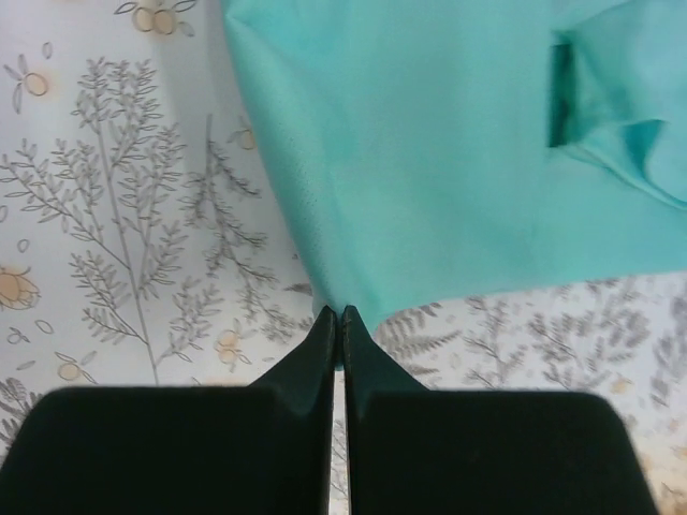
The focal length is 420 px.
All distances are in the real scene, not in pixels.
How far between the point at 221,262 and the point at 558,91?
0.192m

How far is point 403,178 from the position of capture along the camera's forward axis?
0.214m

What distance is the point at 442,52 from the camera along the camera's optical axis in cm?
19.7

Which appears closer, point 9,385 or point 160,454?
point 160,454

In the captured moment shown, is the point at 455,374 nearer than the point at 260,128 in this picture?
No

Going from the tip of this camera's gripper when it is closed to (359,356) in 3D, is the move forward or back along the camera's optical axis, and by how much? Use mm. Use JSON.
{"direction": "back", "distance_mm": 53}

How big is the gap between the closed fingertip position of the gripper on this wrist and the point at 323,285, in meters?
0.013

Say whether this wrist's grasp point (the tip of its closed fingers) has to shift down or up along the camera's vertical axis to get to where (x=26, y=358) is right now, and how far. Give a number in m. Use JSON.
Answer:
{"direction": "down", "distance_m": 0.027}

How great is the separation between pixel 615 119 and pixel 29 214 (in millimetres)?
272

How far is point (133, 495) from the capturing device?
0.029m

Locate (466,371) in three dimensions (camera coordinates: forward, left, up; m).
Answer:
(0.267, -0.078, -0.070)

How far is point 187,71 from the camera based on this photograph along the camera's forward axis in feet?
0.606

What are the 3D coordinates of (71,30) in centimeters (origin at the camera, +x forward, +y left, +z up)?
(17.0, 11.1, 9.5)

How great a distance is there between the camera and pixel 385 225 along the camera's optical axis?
22.0 centimetres

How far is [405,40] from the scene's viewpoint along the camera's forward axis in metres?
0.194

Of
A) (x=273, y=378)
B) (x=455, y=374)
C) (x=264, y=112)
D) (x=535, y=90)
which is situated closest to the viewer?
(x=273, y=378)

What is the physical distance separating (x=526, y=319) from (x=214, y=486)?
272 millimetres

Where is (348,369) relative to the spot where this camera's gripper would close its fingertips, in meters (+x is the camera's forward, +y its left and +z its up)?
(-0.058, -0.002, -0.004)

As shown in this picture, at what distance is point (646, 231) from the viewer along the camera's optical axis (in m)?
0.253

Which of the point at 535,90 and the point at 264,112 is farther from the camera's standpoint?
the point at 535,90

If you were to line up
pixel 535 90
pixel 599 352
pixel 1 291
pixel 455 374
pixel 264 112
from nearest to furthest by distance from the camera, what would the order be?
1. pixel 264 112
2. pixel 1 291
3. pixel 535 90
4. pixel 455 374
5. pixel 599 352

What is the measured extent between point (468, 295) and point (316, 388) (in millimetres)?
190

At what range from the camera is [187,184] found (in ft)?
0.646

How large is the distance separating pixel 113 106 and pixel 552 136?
213 mm

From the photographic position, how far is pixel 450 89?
20.3cm

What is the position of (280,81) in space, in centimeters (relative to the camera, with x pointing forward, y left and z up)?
(16.5, 2.5, 7.1)

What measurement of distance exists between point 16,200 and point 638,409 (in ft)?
1.369
